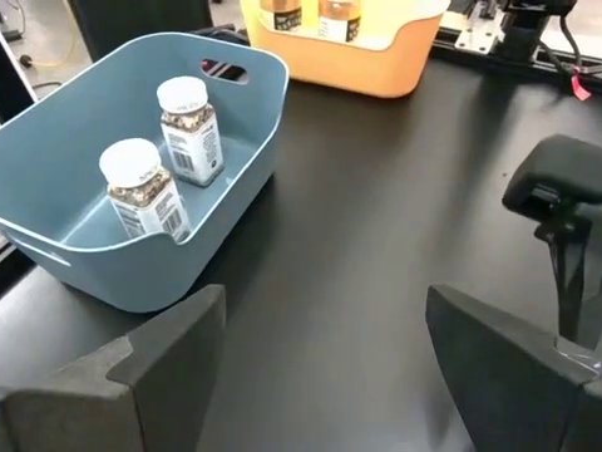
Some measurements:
side-to-side offset of the jar at (143, 192) from fingertips
A) 13.0 cm to the right
B) 13.0 cm to the left
B
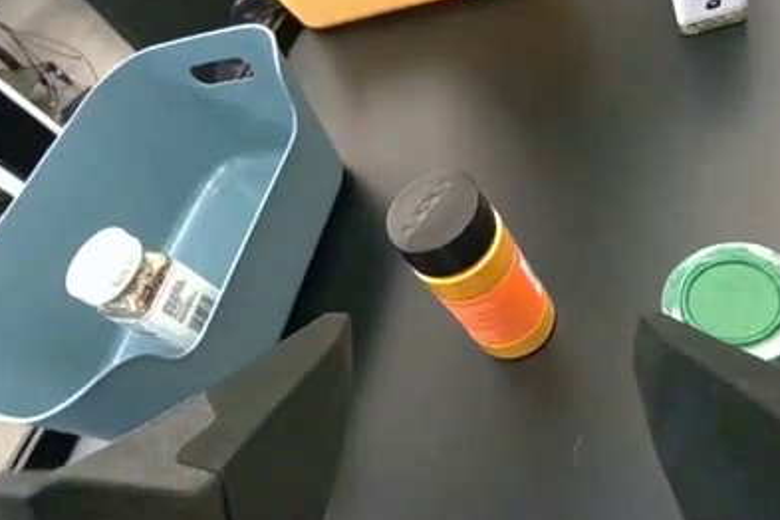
side-to-side offset of the green-lidded spice jar at (737, 290) from fingertips
A) 8.6 cm to the left
B) 8.6 cm to the right
B
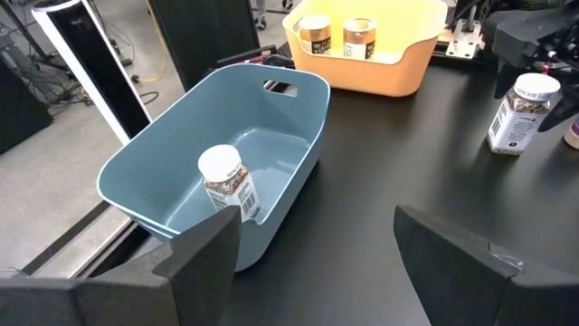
side-to-side offset of the white-lidded spice jar at (228, 181) from fingertips
A) 8.1 cm to the left
B) 8.1 cm to the right
A
